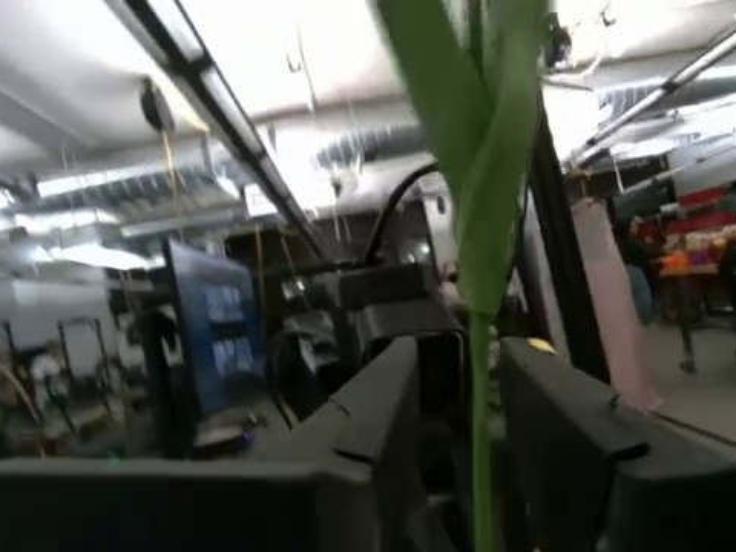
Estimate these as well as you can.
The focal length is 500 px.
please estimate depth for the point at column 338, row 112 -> Roughly 4.25 metres
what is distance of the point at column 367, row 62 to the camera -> Roughly 3.63 metres
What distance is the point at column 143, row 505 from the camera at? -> Roughly 0.04 metres
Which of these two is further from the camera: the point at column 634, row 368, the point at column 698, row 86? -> The point at column 698, row 86
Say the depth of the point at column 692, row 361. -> Roughly 4.29 metres
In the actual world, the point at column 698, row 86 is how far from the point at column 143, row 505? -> Roughly 5.49 metres
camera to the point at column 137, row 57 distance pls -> Roughly 3.28 metres
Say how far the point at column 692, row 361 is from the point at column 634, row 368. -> Roughly 1.27 metres
